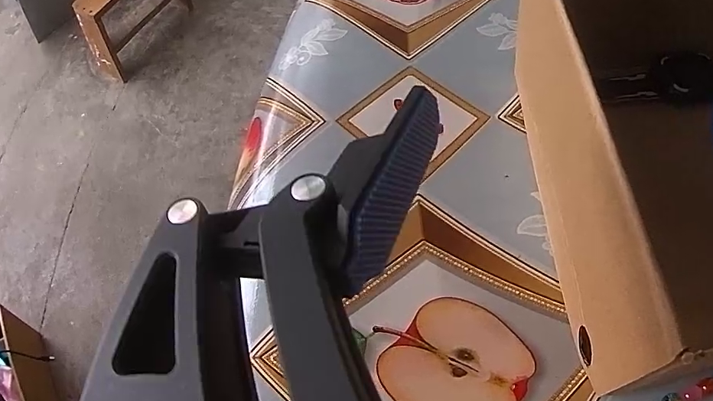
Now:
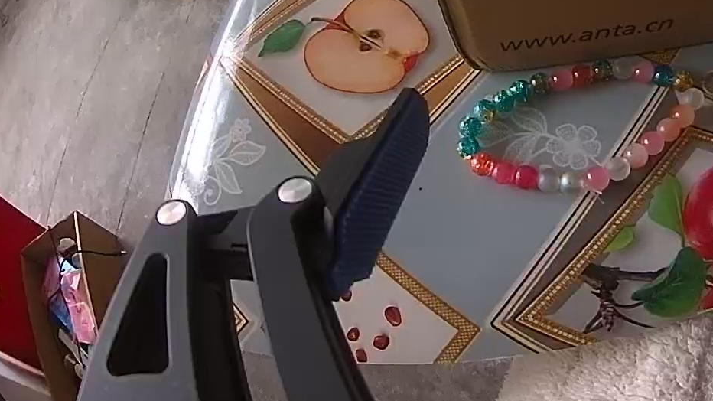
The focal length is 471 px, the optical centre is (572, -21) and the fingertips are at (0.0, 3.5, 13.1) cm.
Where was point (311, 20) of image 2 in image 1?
[373, 330]
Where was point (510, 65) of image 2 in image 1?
[641, 390]
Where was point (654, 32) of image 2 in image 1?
out of view
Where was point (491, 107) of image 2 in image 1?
out of view
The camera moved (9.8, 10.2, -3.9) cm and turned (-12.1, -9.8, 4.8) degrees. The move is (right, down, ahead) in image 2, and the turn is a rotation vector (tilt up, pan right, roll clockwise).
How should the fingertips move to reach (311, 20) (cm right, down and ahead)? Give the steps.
In image 1: (373, 330)
Lens distortion: large, but it has little effect on this depth
With the camera's turn undone = (373, 330) rotated by (12.1, 9.8, -4.8) degrees = (501, 192)
Shift in x = 501 - 311 = 190 px
Pixels from centre = 501 - 572 = -71 px
Depth = (focal length * move right - pixels from centre * move ahead) / shift = (471 * 9.8 - (-71) * (-3.9)) / 190 = (4615.8 - 276.9) / 190 = 4338.9 / 190 = 22.8 cm
Right of the camera ~ -14.2 cm
Down from the camera ~ 2.2 cm
From the fingertips = (right, down, depth) - fingertips = (-14.2, 2.2, 22.8) - (0.0, 3.5, 13.1) = (-14.2, -1.3, 9.7) cm
Between the fingers? no
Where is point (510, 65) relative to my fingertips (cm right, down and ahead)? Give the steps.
In image 1: (641, 390)
Lens distortion: too large to triangulate
Estimated depth ~ 20.8 cm
Right of the camera = (x - centre x) * depth / focal length = (510 - 572) * 20.8 / 471 = -2.7 cm
Down from the camera = (y - centre y) * depth / focal length = (65 - (-21)) * 20.8 / 471 = 3.8 cm
From the fingertips = (right, down, depth) - fingertips = (-2.7, 3.8, 20.8) - (0.0, 3.5, 13.1) = (-2.7, 0.3, 7.7) cm
Between the fingers? no
